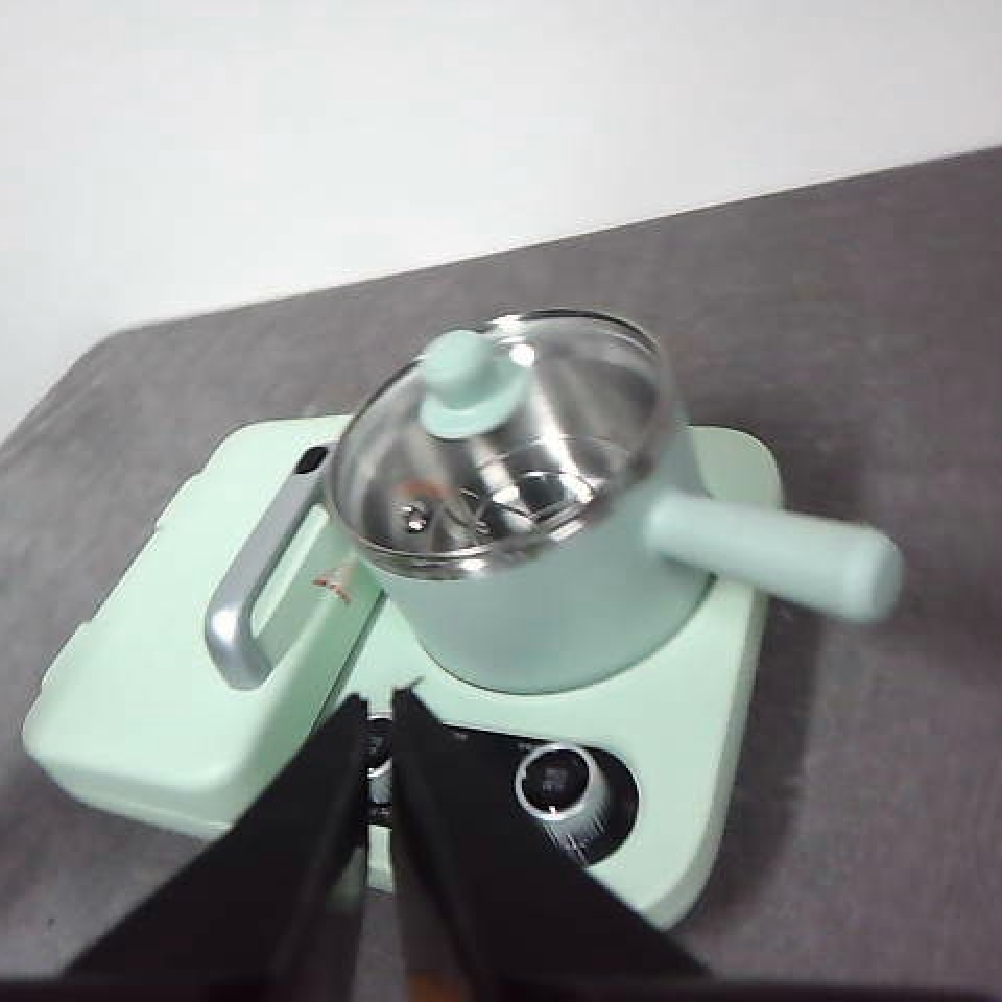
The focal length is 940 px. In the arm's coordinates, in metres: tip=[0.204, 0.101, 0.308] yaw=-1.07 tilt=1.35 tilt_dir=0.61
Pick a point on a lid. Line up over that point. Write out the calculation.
Lid: pixel (564, 437)
Where the gripper would land: below the picture
Error right in the picture ≈ 0.018 m
Error up in the picture ≈ 0.295 m
Picture right, in the arm's axes = (cos(yaw), sin(yaw)) = (cos(-1.07), sin(-1.07)) = (0.480, -0.877)
Picture up, in the arm's axes = (-sin(yaw), cos(yaw)) = (0.877, 0.480)
Move = error right * picture right + error up * picture up = 0.018 * (0.480, -0.877) + 0.295 * (0.877, 0.480) = (0.267, 0.126) m
Goal = tip + move = (0.204, 0.101) + (0.267, 0.126) = (0.471, 0.227) m
Length of the move = sqrt(0.267^2 + 0.126^2) = 0.295 m
Lined up to begin with (within 0.02 m)? 0.295 >= 0.02, so no
